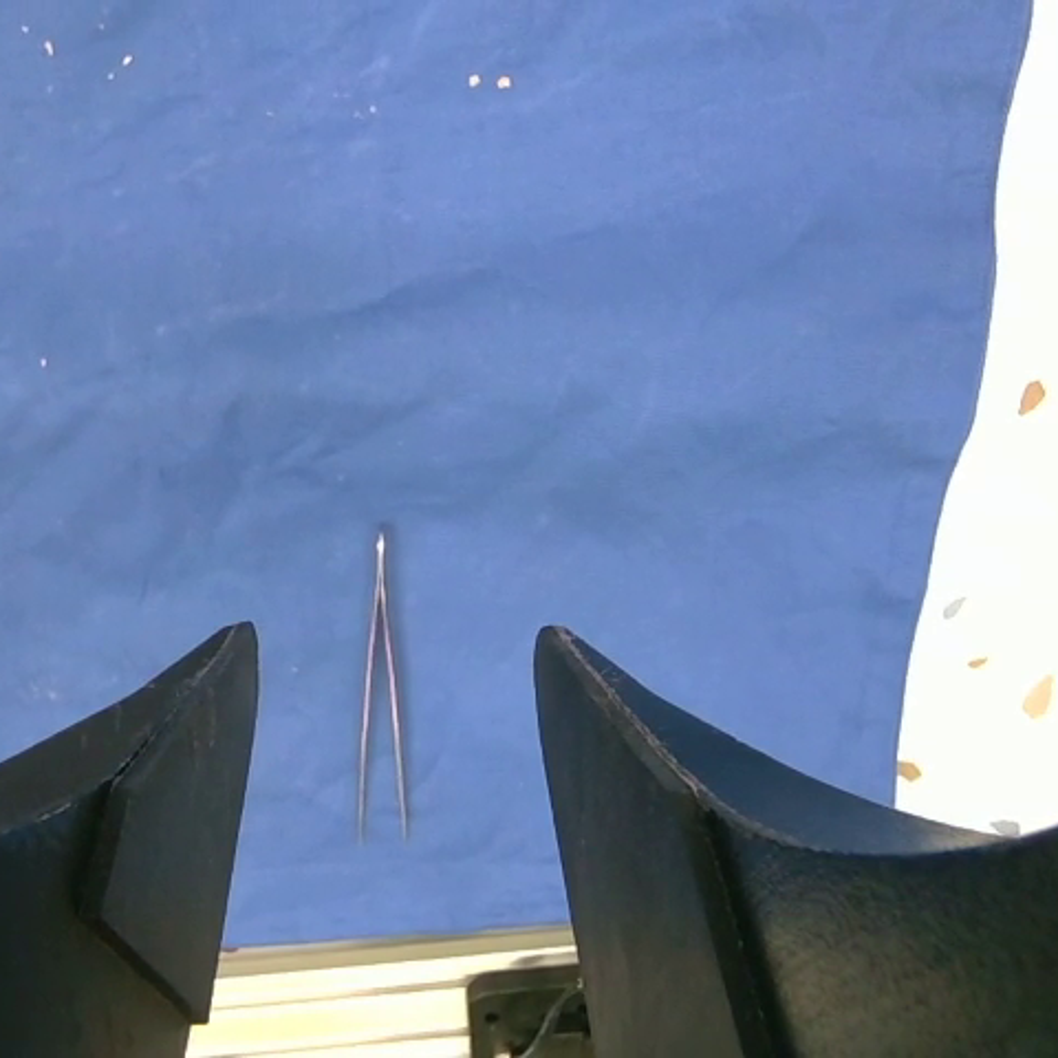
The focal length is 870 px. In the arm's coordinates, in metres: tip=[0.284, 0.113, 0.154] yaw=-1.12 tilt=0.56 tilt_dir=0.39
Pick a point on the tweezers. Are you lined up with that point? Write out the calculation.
Tweezers: pixel (378, 596)
Spot straight below the gripper: (384, 466)
Error right in the picture: about -0.003 m
Error up in the picture: about -0.047 m
Picture right, in the arm's axes = (cos(yaw), sin(yaw)) = (cos(-1.12), sin(-1.12)) = (0.436, -0.900)
Picture up, in the arm's axes = (-sin(yaw), cos(yaw)) = (0.900, 0.436)
Move = error right * picture right + error up * picture up = -0.003 * (0.436, -0.900) + (-0.047) * (0.900, 0.436) = (-0.044, -0.018) m
Target = tip + move = (0.284, 0.113) + (-0.044, -0.018) = (0.240, 0.095) m
Distance to move = sqrt((-0.044)^2 + (-0.018)^2) = 0.048 m
Lined up (within 0.02 m)? 0.048 >= 0.02, so no
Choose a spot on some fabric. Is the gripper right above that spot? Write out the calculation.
Fabric: pixel (89, 309)
Spot straight below the gripper: (384, 466)
Error right in the picture: about -0.087 m
Error up in the picture: about 0.050 m
Picture right, in the arm's axes = (cos(yaw), sin(yaw)) = (cos(-1.12), sin(-1.12)) = (0.436, -0.900)
Picture up, in the arm's axes = (-sin(yaw), cos(yaw)) = (0.900, 0.436)
Move = error right * picture right + error up * picture up = -0.087 * (0.436, -0.900) + 0.050 * (0.900, 0.436) = (0.007, 0.100) m
Target = tip + move = (0.284, 0.113) + (0.007, 0.100) = (0.291, 0.213) m
Distance to move = sqrt(0.007^2 + 0.100^2) = 0.100 m
Lined up (within 0.02 m)? 0.100 >= 0.02, so no
